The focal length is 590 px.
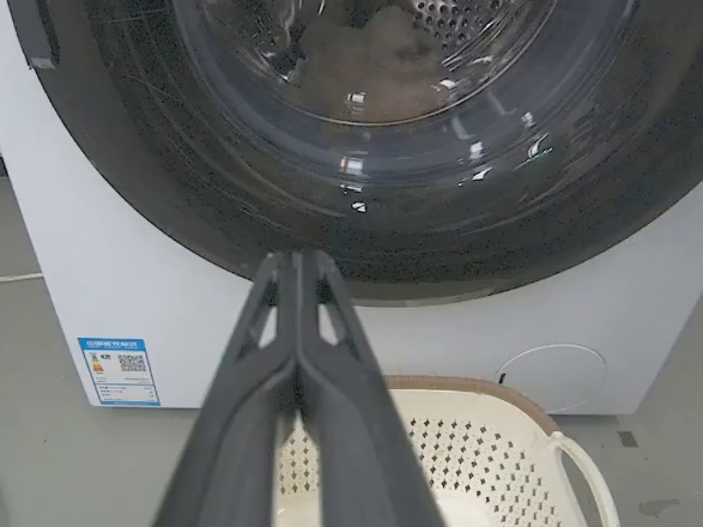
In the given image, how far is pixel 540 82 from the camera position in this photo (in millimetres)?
442

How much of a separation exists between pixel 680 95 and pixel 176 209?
35.3 cm

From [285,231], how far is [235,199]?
1.78 inches

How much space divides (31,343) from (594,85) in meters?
0.706

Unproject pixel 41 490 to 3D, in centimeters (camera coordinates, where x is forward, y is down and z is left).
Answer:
(57.6, 23.8, 32.3)

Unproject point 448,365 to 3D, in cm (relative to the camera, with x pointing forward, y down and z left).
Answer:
(60.0, 10.5, -10.0)

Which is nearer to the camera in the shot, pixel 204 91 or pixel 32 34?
pixel 32 34

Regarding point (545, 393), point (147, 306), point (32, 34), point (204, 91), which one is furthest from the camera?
point (545, 393)

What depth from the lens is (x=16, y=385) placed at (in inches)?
26.70

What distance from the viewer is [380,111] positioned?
1.548 ft

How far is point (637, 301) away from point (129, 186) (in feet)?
1.525

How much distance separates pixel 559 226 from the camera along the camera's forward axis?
1.412 ft

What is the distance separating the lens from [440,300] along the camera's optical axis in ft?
1.564

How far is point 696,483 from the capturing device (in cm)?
63.9

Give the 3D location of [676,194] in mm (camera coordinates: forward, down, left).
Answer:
(419, -49, -228)

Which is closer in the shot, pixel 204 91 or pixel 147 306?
pixel 204 91

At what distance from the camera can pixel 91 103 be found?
1.276 ft

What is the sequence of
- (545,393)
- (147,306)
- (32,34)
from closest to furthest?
1. (32,34)
2. (147,306)
3. (545,393)

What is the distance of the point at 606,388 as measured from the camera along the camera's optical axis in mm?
633

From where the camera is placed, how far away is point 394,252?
1.453ft

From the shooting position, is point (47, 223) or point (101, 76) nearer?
point (101, 76)

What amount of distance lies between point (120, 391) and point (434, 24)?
477mm

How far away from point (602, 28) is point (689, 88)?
2.96 inches
